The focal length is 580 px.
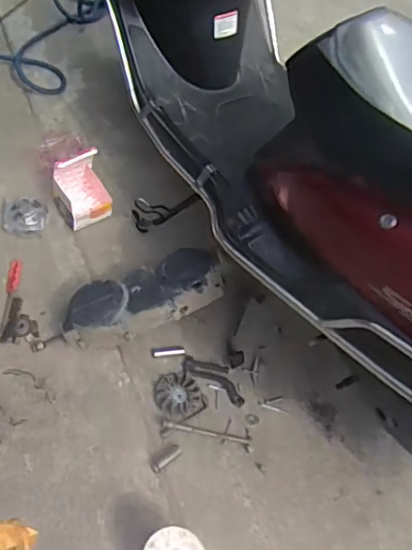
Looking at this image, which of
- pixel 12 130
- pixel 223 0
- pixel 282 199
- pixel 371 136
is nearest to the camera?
pixel 371 136

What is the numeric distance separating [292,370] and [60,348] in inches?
21.31

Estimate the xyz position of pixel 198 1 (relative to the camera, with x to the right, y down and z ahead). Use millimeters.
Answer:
(-18, -608, 1272)

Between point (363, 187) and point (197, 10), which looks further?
point (197, 10)

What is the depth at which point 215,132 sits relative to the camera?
131.7cm

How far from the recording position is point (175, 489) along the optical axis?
1228 millimetres

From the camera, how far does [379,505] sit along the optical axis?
1292mm

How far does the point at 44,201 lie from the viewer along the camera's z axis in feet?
4.854

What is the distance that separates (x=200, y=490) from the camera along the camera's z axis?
123.6 centimetres

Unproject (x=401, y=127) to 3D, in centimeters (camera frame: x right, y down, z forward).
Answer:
(28.2, -21.8, 88.4)

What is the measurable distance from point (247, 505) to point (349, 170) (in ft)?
2.329

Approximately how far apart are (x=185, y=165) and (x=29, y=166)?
1.589 feet

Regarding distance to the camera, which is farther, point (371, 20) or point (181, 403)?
point (181, 403)

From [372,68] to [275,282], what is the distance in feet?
1.273

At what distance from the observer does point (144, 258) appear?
57.17 inches

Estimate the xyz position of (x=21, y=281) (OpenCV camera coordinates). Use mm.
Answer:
(-447, 14, 1365)

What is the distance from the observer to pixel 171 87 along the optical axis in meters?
1.338

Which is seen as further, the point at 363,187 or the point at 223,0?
the point at 223,0

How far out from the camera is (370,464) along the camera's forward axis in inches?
52.44

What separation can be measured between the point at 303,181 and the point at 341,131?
120mm

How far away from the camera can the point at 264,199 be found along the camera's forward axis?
3.830 ft

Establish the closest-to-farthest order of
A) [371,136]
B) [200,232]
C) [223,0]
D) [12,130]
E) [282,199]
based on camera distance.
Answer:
[371,136]
[282,199]
[223,0]
[200,232]
[12,130]

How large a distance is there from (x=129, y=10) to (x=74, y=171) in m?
0.400
